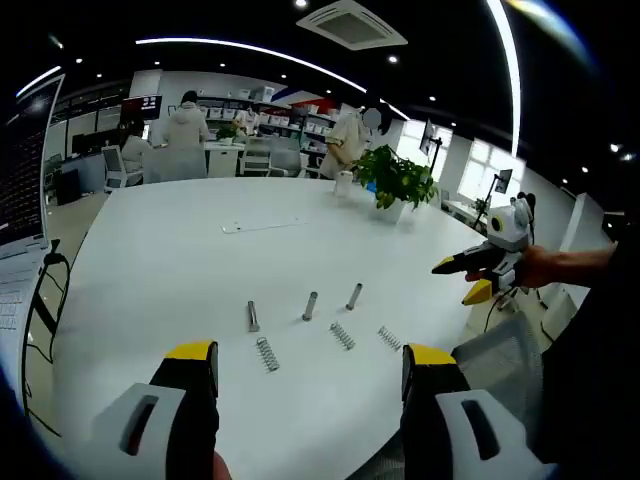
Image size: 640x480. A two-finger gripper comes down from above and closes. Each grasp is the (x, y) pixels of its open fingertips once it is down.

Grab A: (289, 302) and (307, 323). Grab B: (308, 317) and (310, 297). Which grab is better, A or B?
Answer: B

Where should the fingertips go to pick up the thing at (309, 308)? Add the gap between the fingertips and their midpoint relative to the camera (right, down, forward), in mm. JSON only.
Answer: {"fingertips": [[300, 298], [320, 316]], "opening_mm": 49, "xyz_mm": [-8, 95, 339]}

